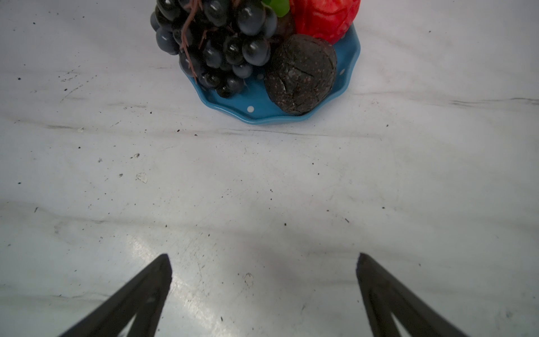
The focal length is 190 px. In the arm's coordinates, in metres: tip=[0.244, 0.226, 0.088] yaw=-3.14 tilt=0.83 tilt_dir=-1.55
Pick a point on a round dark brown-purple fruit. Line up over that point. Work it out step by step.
Round dark brown-purple fruit: at (300, 76)
Going straight down, the gripper lands at: (266, 256)
Offset right in the image ≈ 0.026 m
Offset up in the image ≈ 0.124 m
Image right, in the arm's axes = (cos(yaw), sin(yaw)) = (cos(-3.14), sin(-3.14)) = (-1.000, -0.002)
Image up, in the arm's axes = (-sin(yaw), cos(yaw)) = (0.002, -1.000)
Move = offset right × image right + offset up × image up = 0.026 × (-1.000, -0.002) + 0.124 × (0.002, -1.000) = (-0.026, -0.124) m
Goal = tip + move = (0.244, 0.226) + (-0.026, -0.124) = (0.218, 0.102) m
Length of the move = √((-0.026)² + (-0.124)²) = 0.127 m
Lined up to begin with (within 0.02 m)? 0.127 ≥ 0.02, so no
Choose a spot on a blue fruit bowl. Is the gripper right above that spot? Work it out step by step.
Blue fruit bowl: at (249, 106)
Going straight down, the gripper lands at: (266, 256)
Offset right in the image ≈ -0.018 m
Offset up in the image ≈ 0.135 m
Image right, in the arm's axes = (cos(yaw), sin(yaw)) = (cos(-3.14), sin(-3.14)) = (-1.000, -0.002)
Image up, in the arm's axes = (-sin(yaw), cos(yaw)) = (0.002, -1.000)
Move = offset right × image right + offset up × image up = -0.018 × (-1.000, -0.002) + 0.135 × (0.002, -1.000) = (0.018, -0.135) m
Goal = tip + move = (0.244, 0.226) + (0.018, -0.135) = (0.262, 0.091) m
Length of the move = √(0.018² + (-0.135)²) = 0.136 m
Lined up (within 0.02 m)? 0.136 ≥ 0.02, so no
